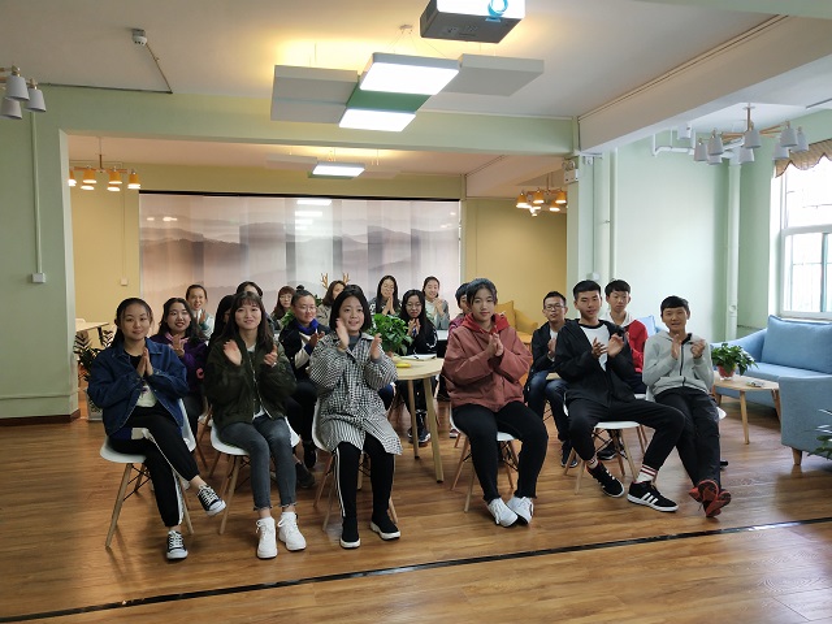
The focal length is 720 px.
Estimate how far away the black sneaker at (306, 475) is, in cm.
468.2
